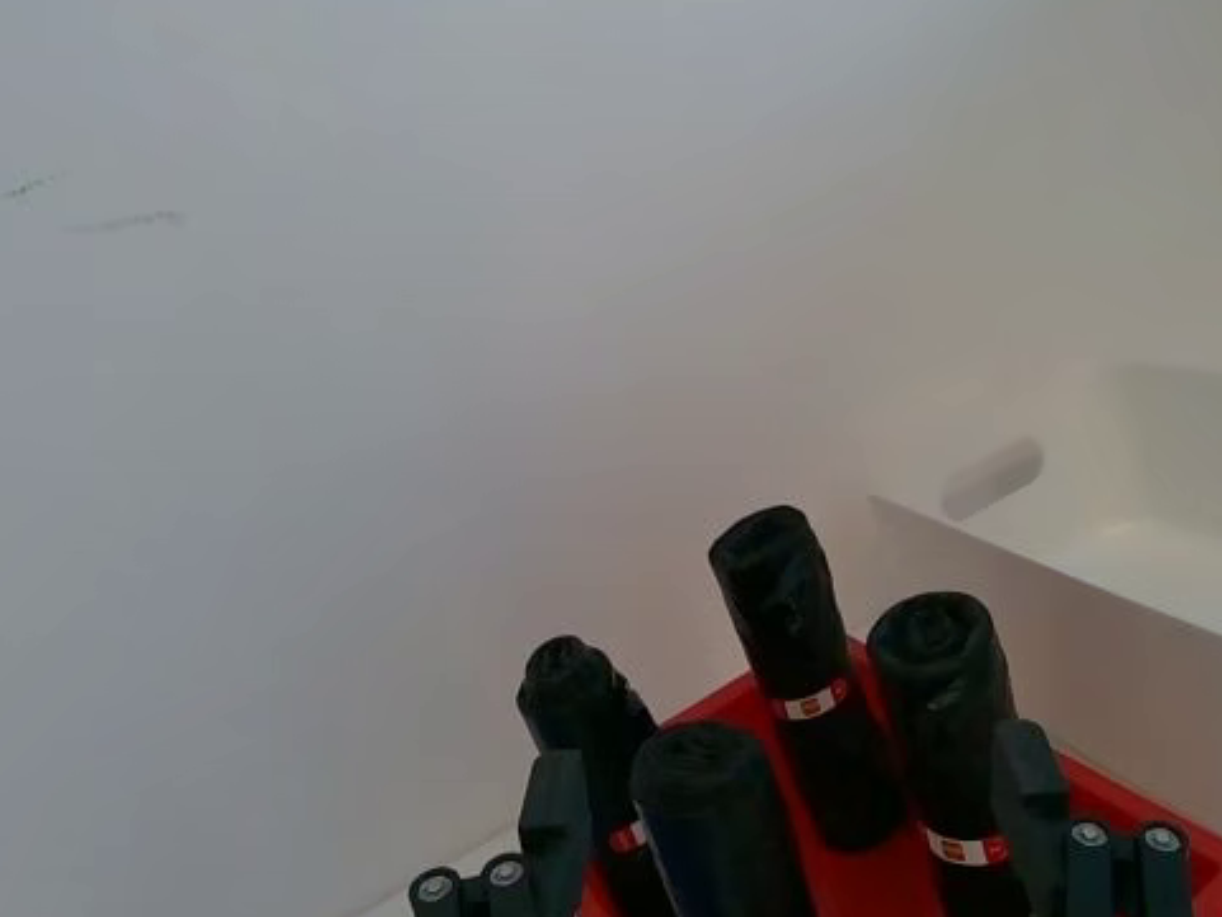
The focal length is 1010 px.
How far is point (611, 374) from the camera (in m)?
0.52
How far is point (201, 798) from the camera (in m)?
0.46
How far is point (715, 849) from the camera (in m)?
0.27
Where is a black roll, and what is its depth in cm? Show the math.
Position in the image: (771, 567)
Edges: (764, 697), (850, 665)
Size in pixels = sqrt((850 - 764)^2 + (697 - 665)^2) = 92 px
Real size ≈ 3.8 cm
Distance = focal length * real size / size in pixels = 1010 * 3.8 / 92 = 41.7 cm
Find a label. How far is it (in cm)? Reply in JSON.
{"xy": [791, 709], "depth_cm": 41.6}
